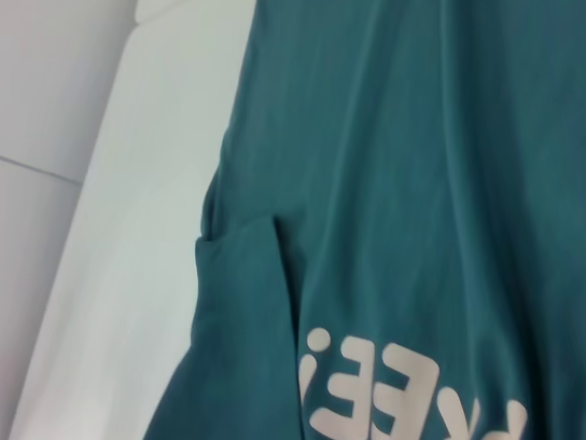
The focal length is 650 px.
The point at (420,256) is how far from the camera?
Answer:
33.1 cm
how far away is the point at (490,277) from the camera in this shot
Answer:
28.3 cm
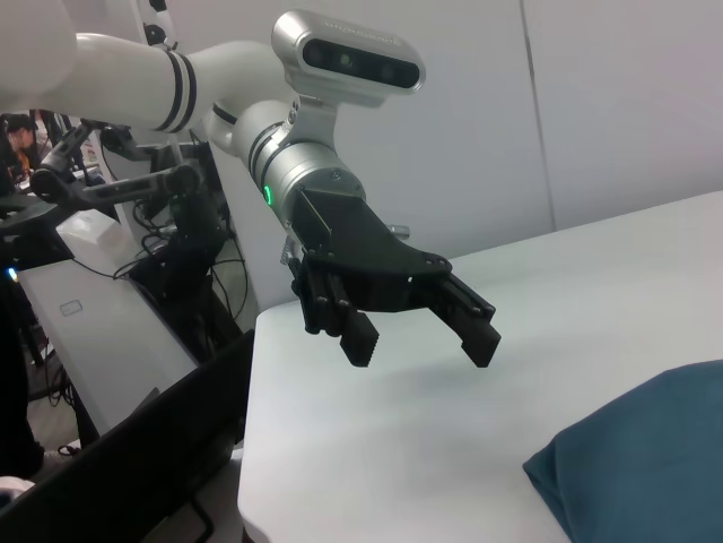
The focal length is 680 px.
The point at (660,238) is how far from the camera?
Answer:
73.1 cm
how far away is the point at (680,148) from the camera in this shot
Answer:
90.5 cm
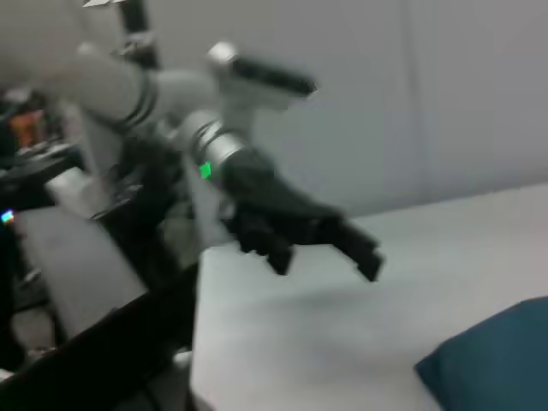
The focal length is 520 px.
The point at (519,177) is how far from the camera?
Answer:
93.9 cm
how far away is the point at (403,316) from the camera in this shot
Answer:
50.0 cm
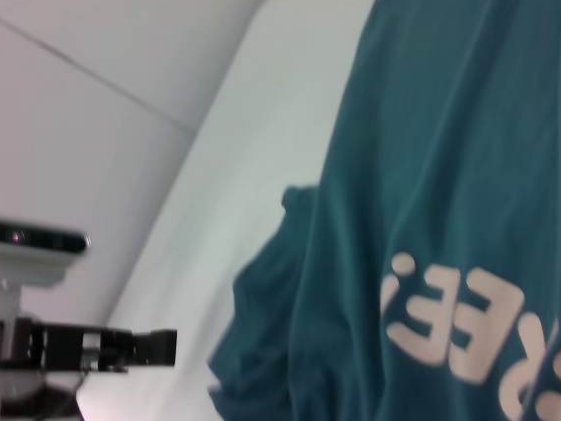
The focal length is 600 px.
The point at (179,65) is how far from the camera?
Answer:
91.1 cm
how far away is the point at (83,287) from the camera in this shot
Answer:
91.6 cm
